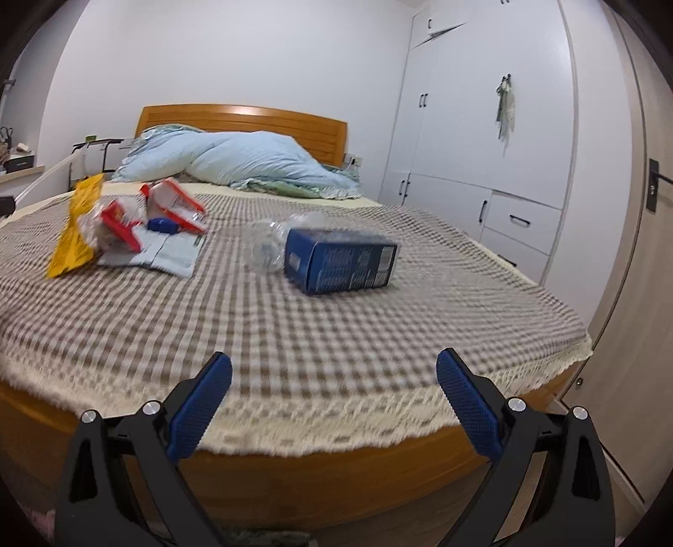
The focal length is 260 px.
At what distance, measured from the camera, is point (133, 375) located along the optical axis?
117mm

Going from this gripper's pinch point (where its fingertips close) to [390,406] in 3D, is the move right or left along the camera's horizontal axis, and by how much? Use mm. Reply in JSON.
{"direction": "right", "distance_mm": 36}

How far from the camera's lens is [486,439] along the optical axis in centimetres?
6.1

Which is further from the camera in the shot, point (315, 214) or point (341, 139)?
point (341, 139)

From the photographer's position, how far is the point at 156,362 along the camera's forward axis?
0.435 ft

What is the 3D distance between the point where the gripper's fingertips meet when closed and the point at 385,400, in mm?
66

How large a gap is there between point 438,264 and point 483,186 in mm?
1021

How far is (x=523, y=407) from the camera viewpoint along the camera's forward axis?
0.060 m

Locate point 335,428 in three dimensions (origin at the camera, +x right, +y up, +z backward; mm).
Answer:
(1, -91, -140)

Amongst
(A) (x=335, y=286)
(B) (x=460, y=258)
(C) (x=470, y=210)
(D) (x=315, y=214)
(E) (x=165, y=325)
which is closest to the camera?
(E) (x=165, y=325)

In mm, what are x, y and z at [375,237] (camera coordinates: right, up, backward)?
(52, 53, -326)

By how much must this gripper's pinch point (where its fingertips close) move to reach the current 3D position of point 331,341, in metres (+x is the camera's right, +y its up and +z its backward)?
(-0.004, -0.014, -0.077)

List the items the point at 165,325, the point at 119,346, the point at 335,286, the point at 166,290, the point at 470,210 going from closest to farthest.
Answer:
the point at 119,346, the point at 165,325, the point at 166,290, the point at 335,286, the point at 470,210

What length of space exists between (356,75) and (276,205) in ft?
6.325

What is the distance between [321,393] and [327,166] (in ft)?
6.598

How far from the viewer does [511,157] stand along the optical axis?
96.0 cm

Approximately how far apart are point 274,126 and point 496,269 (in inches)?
75.56

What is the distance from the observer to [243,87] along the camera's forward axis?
160.4 centimetres

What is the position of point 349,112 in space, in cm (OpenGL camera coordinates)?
(12.9, 145.6, -193.6)

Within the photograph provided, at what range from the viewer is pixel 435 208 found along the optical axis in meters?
1.580

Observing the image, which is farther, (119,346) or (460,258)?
(460,258)

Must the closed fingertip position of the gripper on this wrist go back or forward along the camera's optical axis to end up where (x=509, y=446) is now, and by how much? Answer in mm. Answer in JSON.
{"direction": "back", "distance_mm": 82}

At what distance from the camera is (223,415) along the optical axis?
12.4 centimetres

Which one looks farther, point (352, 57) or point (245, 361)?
point (352, 57)

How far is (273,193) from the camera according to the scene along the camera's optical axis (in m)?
1.107

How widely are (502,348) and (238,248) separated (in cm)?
38.4

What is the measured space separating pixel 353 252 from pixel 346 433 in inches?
7.66
